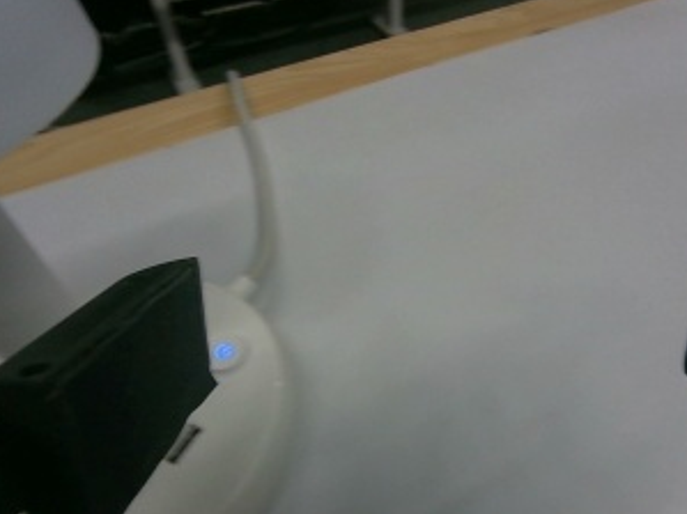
what's the gap in depth from point column 587, row 370 to point column 669, row 10
22.5 centimetres
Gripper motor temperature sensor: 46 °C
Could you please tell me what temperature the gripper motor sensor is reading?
The gripper motor temperature sensor is reading 46 °C.
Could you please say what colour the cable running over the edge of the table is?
White or light grey
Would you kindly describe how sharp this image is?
Blurry and soft
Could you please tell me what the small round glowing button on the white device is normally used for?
It is normally used to switch the device on and off.
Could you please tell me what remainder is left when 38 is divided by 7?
The remainder is 3, because 7 times 5 is 35.
Distance, the small lit blue button at column 224, row 354 to point column 587, row 370?
14.8 centimetres
